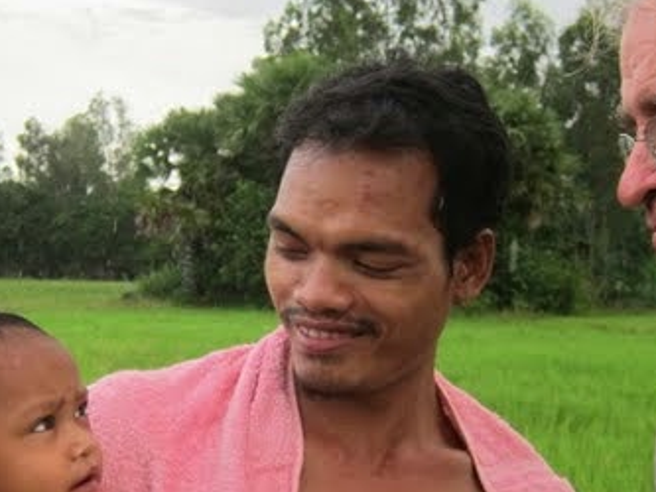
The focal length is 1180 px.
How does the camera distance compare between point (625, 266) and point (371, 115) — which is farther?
point (625, 266)

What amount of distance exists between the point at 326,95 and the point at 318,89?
0.05m

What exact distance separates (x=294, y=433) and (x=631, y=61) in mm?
856

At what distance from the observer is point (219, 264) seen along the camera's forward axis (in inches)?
945

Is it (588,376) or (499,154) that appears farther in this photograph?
(588,376)

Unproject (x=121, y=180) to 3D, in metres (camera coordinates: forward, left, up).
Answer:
(50.45, 8.95, 2.85)

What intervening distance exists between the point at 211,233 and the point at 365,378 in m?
21.9

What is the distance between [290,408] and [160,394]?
9.4 inches

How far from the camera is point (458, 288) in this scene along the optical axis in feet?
7.27

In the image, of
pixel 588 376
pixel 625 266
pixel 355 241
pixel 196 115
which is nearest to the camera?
pixel 355 241

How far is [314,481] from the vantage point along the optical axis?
2120 mm

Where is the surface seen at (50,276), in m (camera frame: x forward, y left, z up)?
(42.09, 10.08, -1.11)

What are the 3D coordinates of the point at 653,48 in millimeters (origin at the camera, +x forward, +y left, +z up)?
(1829, -490, 300)

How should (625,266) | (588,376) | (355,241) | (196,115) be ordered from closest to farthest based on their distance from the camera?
(355,241), (588,376), (196,115), (625,266)

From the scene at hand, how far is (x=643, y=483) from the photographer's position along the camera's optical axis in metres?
6.71

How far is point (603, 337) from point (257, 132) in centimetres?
832

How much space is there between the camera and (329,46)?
102ft

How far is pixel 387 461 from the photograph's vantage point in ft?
7.12

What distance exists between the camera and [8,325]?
1849 mm

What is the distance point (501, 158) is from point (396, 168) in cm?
28

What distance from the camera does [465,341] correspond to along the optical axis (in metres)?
15.9

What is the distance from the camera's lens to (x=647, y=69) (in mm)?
1824

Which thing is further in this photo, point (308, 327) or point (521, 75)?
point (521, 75)
